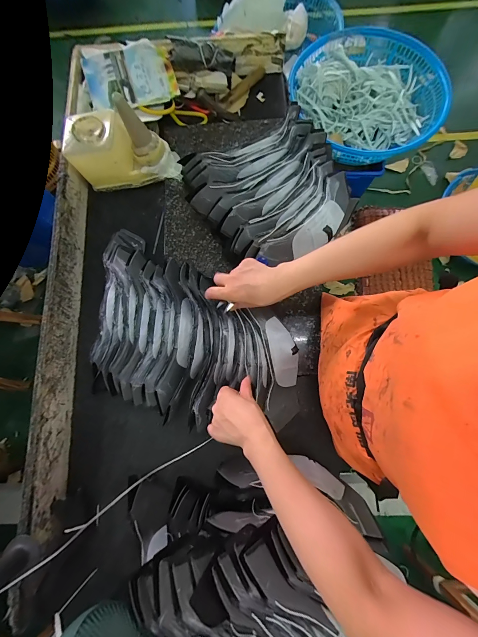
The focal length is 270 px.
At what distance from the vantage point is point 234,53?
2.236ft

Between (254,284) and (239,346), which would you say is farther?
(239,346)

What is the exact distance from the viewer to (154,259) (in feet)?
2.125

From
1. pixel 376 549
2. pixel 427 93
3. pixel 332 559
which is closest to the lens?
pixel 332 559

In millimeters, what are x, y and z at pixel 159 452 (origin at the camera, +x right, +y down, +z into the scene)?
(-155, 261, 528)

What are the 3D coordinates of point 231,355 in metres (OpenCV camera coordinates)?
(-0.015, 0.070, 0.506)

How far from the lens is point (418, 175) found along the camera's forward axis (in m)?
1.413

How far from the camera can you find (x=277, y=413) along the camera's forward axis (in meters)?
0.534

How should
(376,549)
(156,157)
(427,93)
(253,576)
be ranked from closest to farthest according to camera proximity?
(253,576) < (376,549) < (156,157) < (427,93)

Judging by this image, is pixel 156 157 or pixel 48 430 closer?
pixel 48 430

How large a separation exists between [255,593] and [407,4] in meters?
2.540

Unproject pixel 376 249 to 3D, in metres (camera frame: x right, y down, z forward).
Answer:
(0.186, -0.092, 0.366)

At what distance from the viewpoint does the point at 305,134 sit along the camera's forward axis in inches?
22.43

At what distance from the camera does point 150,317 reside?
0.519 metres

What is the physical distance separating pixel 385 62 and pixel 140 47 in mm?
851

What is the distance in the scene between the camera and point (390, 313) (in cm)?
39.0

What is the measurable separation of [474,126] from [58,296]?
2.320 metres

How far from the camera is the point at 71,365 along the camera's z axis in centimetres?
57.6

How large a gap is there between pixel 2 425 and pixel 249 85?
161.2 centimetres

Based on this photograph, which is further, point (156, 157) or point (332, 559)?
point (156, 157)

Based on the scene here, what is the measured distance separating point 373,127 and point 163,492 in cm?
123.1

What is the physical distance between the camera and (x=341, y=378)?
39.8 centimetres

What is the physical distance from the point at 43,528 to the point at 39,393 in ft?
0.762
